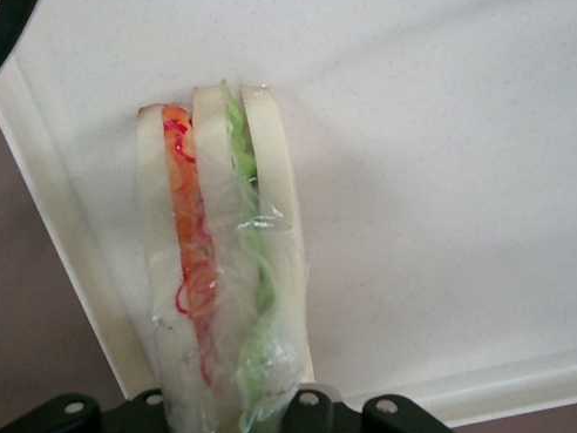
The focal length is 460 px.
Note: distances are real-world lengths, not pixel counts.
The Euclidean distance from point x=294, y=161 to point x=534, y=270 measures 11.2 cm.
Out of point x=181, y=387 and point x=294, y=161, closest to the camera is point x=181, y=387.
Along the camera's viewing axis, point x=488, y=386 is 21.2 cm out.
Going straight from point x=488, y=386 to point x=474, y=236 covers 7.5 cm.
